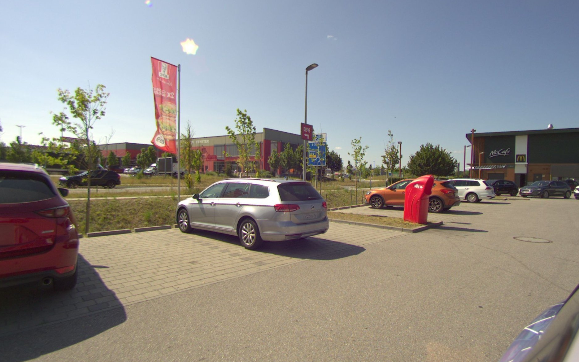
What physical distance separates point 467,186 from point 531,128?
4309 centimetres

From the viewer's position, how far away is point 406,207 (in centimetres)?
981

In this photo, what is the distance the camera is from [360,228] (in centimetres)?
908

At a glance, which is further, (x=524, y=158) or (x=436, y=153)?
(x=524, y=158)

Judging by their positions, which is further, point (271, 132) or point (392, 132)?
point (271, 132)

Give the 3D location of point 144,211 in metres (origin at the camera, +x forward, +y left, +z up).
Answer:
(14.75, 6.97, -1.41)

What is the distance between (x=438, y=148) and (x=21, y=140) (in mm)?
55229

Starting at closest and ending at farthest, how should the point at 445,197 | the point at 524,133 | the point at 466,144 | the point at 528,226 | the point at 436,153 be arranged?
the point at 528,226, the point at 445,197, the point at 466,144, the point at 436,153, the point at 524,133

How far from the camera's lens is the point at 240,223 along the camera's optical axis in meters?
6.72

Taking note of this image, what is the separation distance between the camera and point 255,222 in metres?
6.32

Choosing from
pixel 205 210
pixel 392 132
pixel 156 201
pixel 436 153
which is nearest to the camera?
pixel 205 210

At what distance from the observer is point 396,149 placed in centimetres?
3214

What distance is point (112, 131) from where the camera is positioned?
37.7 feet

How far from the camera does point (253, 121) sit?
15.9 m

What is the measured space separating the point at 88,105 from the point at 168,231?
6.43 m

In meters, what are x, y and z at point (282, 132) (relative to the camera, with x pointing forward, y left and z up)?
(77.85, 1.82, 11.86)

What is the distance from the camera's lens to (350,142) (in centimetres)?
2450

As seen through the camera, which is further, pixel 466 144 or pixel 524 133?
pixel 524 133

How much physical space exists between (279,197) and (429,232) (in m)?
4.80

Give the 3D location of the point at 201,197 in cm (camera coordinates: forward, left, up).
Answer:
(791, 227, -41)

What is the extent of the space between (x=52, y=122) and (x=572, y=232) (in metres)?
16.2

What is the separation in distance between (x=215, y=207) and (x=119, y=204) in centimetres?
1005

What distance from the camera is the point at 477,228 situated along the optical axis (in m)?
9.09
